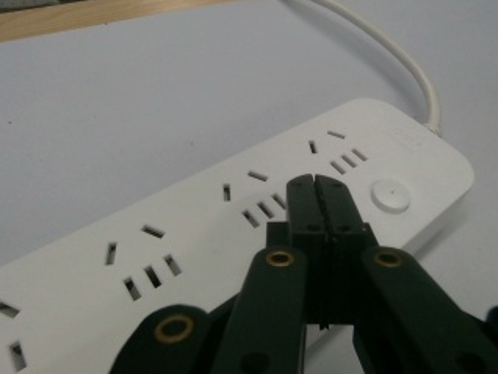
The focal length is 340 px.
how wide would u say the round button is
1.4 centimetres
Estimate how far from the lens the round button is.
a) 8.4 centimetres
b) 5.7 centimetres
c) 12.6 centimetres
c
